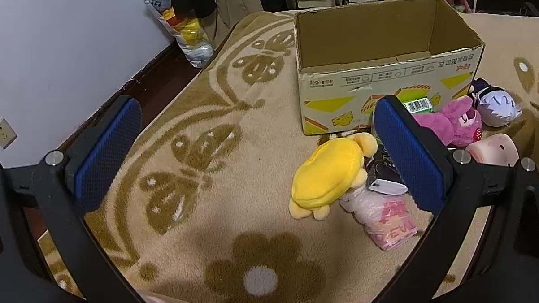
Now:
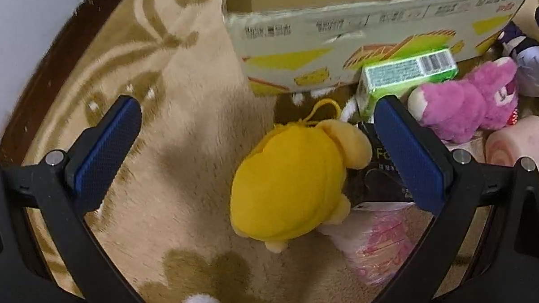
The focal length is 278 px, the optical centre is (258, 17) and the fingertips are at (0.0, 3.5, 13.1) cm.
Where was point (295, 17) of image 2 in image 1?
[336, 75]
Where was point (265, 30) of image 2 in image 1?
[320, 83]
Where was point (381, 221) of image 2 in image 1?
[389, 201]
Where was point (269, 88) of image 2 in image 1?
[316, 127]
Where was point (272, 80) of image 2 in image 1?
[319, 120]
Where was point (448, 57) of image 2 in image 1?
[427, 102]
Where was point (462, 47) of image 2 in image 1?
[440, 98]
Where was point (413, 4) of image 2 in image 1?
[396, 67]
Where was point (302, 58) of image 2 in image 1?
[337, 103]
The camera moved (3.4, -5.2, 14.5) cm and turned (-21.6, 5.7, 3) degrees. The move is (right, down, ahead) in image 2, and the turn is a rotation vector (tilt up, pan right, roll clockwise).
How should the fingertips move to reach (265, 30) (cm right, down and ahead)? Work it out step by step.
In image 1: (320, 83)
Lens distortion: small
Without the rotation = (320, 83) rotated by (21.6, -5.7, -3) degrees = (291, -26)
Shift in y = -26 - 30 = -56 px
Pixels from centre = -26 - 17 = -43 px
Depth = (focal length * move down - pixels from centre * move ahead) / shift = (278 * (-5.2) - (-43) * 14.5) / (-56) = (-1445.6 - (-623.5)) / (-56) = -822.1 / (-56) = 14.7 cm
Right of the camera = (x - centre x) * depth / focal length = (265 - 258) * 14.7 / 278 = 0.4 cm
Down from the camera = (y - centre y) * depth / focal length = (30 - 17) * 14.7 / 278 = 0.7 cm
Offset = (right, down, depth) - fingertips = (0.4, 0.7, 14.7) - (0.0, 3.5, 13.1) = (0.4, -2.8, 1.6) cm
Between the fingers? no
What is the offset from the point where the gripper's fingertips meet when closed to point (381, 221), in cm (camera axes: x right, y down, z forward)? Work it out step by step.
In image 1: (389, 201)
Lens distortion: noticeable, but triangulation still works here
Without the rotation = (389, 201) rotated by (21.6, -5.7, -3) degrees = (346, 67)
Shift in y = 67 - 221 = -154 px
Pixels from centre = 67 - 17 = 50 px
Depth = (focal length * move down - pixels from centre * move ahead) / shift = (278 * (-5.2) - 50 * 14.5) / (-154) = (-1445.6 - 725) / (-154) = -2170.6 / (-154) = 14.1 cm
Right of the camera ~ 8.7 cm
Down from the camera ~ 14.4 cm
Offset = (right, down, depth) - fingertips = (8.7, 14.4, 14.1) - (0.0, 3.5, 13.1) = (8.7, 10.9, 1.0) cm
Between the fingers? no
